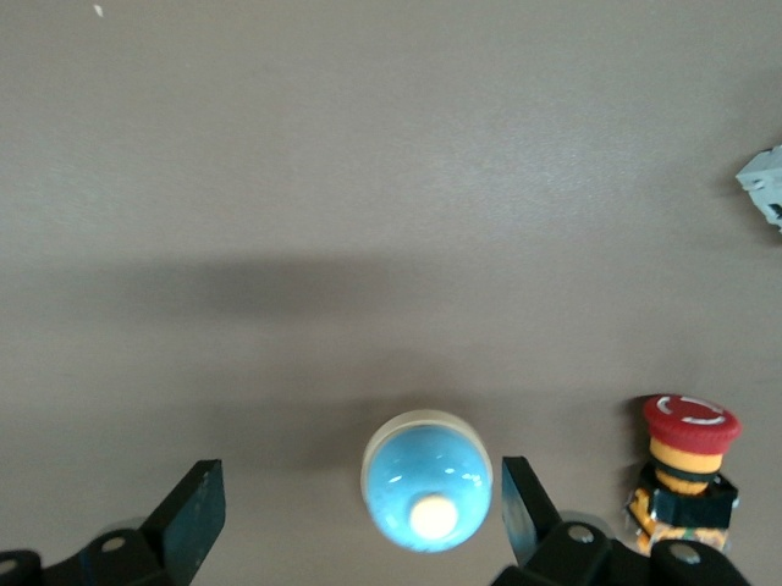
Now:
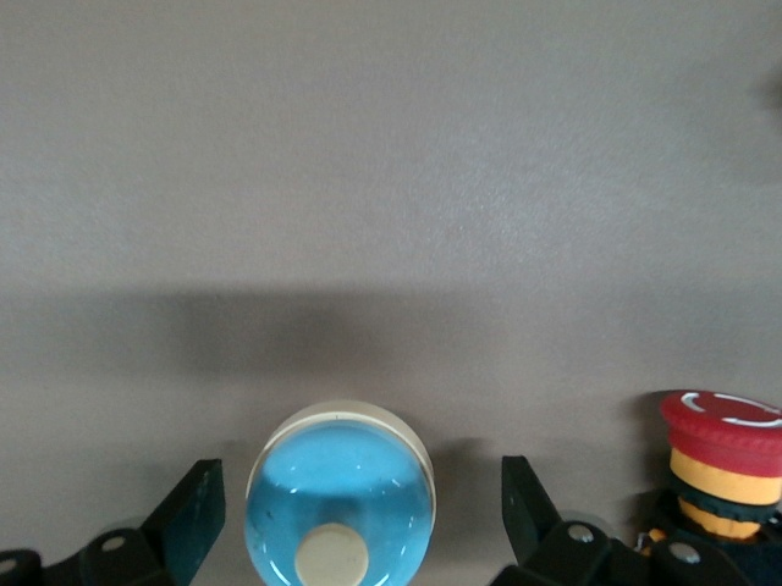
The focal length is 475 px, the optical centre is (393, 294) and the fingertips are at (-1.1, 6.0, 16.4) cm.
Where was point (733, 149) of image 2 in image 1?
[696, 226]
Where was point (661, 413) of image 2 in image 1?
[644, 413]
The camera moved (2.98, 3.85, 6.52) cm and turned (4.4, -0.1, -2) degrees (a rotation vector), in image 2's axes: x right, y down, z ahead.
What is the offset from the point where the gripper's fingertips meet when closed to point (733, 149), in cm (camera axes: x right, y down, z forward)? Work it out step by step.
Match in image 1: (696, 226)
Lens distortion: small
Without the rotation = (696, 226) rotated by (-4.4, 0.1, 2) degrees = (697, 273)
Disparity in y = 273 − 149 = 124 px
Pixels from centre = 273 − 294 = -21 px
Depth = (focal length × move down − pixels from centre × move ahead) / disparity = (475 × 3.85 − (-21) × 6.52) / 124 = (1828.75 − (-136.92)) / 124 = 1965.67 / 124 = 15.9 cm
Right of the camera = (x − centre x) × depth / focal length = (733 − 393) × 15.9 / 475 = 11.4 cm
Down from the camera = (y − centre y) × depth / focal length = (149 − 294) × 15.9 / 475 = -4.9 cm
Offset = (right, down, depth) − fingertips = (11.4, -4.9, 15.9) − (-1.1, 6.0, 16.4) = (12.5, -10.9, -0.5) cm
Between the fingers? no
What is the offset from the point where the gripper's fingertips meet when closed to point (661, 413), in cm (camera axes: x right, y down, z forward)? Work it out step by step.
Match in image 1: (644, 413)
Lens distortion: small
Without the rotation = (644, 413) rotated by (-4.4, 0.1, 2) degrees = (646, 462)
Disparity in y = 462 − 413 = 49 px
Pixels from centre = 462 − 294 = 168 px
Depth = (focal length × move down − pixels from centre × move ahead) / disparity = (475 × 3.85 − 168 × 6.52) / 49 = (1828.75 − 1095.36) / 49 = 733.39 / 49 = 15.0 cm
Right of the camera = (x − centre x) × depth / focal length = (661 − 393) × 15.0 / 475 = 8.5 cm
Down from the camera = (y − centre y) × depth / focal length = (413 − 294) × 15.0 / 475 = 3.8 cm
Offset = (right, down, depth) − fingertips = (8.5, 3.8, 15.0) − (-1.1, 6.0, 16.4) = (9.6, -2.2, -1.4) cm
Between the fingers? no
